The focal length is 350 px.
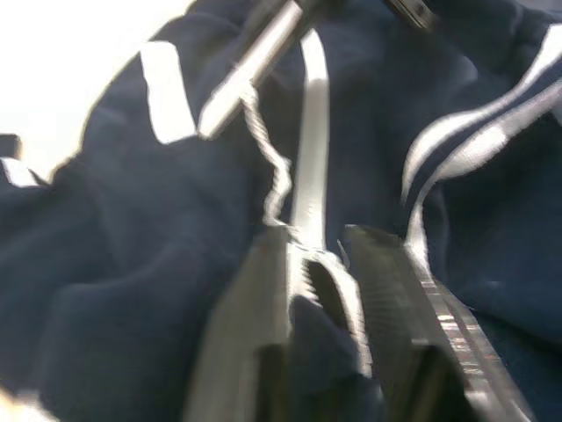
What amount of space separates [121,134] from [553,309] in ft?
0.54

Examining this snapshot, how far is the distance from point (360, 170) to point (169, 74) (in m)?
0.10

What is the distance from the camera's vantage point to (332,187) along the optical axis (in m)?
0.14

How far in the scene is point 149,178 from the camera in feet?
0.44

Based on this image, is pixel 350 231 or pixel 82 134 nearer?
pixel 350 231

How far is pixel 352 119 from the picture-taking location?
0.15 m

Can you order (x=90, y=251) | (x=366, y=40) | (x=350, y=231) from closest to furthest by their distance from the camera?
1. (x=350, y=231)
2. (x=90, y=251)
3. (x=366, y=40)

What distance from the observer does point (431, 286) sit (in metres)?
0.06

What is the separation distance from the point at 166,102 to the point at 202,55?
3.2 cm

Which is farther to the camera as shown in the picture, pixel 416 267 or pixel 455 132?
pixel 455 132

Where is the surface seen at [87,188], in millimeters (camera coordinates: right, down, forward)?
(-79, -10, 141)

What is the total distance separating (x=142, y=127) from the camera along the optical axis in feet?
0.48

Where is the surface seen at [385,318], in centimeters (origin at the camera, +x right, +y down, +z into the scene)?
(2.0, 2.0, 6.6)

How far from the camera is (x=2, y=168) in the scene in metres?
0.18

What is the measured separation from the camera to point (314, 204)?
0.421ft

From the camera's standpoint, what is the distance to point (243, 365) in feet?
0.17

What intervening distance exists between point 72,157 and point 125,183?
36 millimetres

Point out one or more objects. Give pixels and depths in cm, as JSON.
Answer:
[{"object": "white zipper tape", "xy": [308, 175], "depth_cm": 13.4}]
